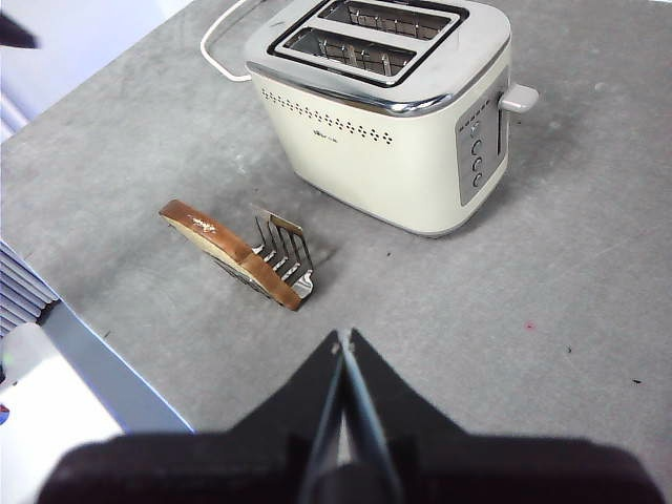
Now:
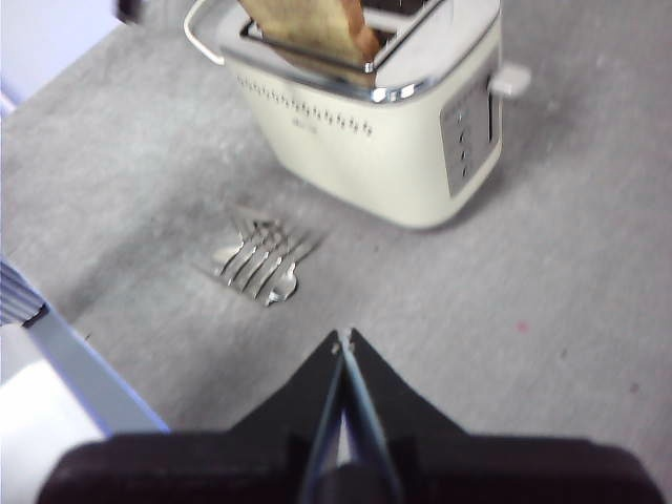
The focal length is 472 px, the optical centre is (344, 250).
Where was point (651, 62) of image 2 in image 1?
[645, 87]
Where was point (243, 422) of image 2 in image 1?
on the gripper
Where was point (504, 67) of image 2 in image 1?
[514, 86]
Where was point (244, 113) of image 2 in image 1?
[259, 127]
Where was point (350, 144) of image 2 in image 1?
[368, 153]
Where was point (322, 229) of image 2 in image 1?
[337, 235]
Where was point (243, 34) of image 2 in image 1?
[269, 50]
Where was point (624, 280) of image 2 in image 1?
[624, 284]
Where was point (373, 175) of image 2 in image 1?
[389, 182]
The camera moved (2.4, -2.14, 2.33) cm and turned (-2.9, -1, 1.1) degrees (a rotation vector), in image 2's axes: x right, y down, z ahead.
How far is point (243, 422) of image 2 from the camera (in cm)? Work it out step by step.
Match in image 1: it moves with the camera, so can't triangulate
Estimated depth: about 8.2 cm
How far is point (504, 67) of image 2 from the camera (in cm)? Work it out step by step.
Match in image 1: (514, 86)
Lens distortion: small
Corrected for the turn = (514, 86) rotated by (2.9, 1, -1.1) degrees = (523, 54)
Disparity in x = 523 - 504 = 19 px
Pixels from centre = 523 - 344 = 179 px
Depth = (focal length * move right - pixels from centre * move ahead) / disparity = (472 * 2.4 - 179 * 2.33) / 19 = (1132.8 - 417.07) / 19 = 715.73 / 19 = 37.7 cm
